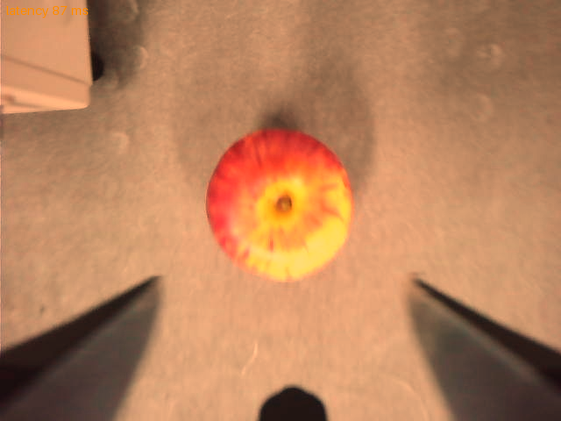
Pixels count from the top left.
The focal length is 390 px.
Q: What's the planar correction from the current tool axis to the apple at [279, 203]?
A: Left by 0.4 cm, up by 0.9 cm
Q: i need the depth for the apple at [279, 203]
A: Roughly 18.4 cm
